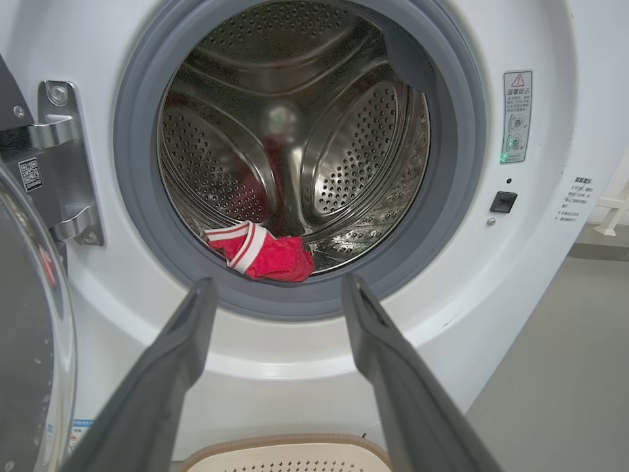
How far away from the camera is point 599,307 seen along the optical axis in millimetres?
996

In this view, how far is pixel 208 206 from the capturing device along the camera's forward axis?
56.7cm

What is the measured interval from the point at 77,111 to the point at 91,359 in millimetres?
249

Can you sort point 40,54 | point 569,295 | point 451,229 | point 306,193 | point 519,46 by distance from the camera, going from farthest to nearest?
1. point 569,295
2. point 306,193
3. point 451,229
4. point 519,46
5. point 40,54

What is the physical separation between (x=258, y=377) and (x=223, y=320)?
0.275 feet

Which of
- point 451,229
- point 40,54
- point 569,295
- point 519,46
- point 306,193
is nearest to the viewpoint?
point 40,54

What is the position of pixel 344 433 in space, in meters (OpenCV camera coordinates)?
(0.040, 0.272, 0.450)

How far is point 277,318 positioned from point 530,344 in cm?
74.2

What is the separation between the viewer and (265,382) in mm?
369

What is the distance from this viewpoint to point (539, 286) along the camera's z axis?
0.36 meters

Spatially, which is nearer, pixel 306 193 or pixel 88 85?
pixel 88 85

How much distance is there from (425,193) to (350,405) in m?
0.28

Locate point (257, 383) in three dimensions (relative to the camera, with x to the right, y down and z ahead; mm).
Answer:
(-65, 170, 368)

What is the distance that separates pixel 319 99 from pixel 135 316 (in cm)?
40.6

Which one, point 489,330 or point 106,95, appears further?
point 489,330

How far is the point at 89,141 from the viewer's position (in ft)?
0.73

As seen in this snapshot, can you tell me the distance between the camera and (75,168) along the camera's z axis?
22.3 cm

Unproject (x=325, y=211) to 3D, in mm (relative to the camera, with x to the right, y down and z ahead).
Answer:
(20, -45, 601)

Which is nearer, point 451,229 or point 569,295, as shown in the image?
point 451,229

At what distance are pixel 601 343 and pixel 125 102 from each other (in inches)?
44.46

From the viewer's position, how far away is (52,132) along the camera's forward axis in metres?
0.20

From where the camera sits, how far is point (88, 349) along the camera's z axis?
0.31 metres

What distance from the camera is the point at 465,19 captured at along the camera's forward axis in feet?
0.75
